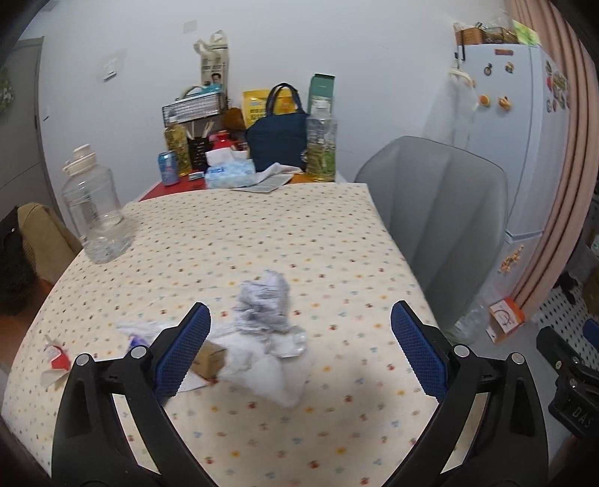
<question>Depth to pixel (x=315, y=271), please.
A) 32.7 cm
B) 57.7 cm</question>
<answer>A</answer>
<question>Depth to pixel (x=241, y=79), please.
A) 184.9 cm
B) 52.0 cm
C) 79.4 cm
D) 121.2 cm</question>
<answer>C</answer>
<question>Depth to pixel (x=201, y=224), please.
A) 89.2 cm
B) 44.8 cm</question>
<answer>B</answer>
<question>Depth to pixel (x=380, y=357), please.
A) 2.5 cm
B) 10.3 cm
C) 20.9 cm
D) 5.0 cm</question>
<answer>C</answer>
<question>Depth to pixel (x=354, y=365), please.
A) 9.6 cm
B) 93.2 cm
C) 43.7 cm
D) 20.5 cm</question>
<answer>D</answer>
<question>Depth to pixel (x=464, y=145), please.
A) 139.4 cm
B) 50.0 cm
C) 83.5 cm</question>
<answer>C</answer>
